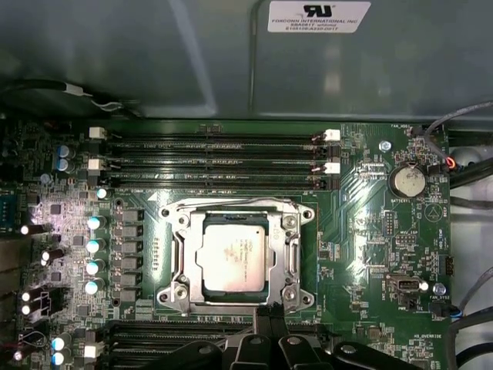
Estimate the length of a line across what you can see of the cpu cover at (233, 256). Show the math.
Actual span ≈ 8.3 cm
Edges: (171, 256), (300, 257)
Span in the image = √((300 - 171)² + (257 - 256)²) = 129 px
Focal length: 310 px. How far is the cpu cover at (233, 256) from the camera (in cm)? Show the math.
Depth = focal length × actual span / span in the image = 310 × 8.3 / 129 = 19.9 cm
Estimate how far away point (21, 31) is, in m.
0.113
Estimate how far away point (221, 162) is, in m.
0.204
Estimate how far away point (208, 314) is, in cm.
19.9
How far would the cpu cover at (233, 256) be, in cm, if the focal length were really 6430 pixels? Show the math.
Depth = focal length × actual span / span in the image = 6430 × 8.3 / 129 = 413.7 cm
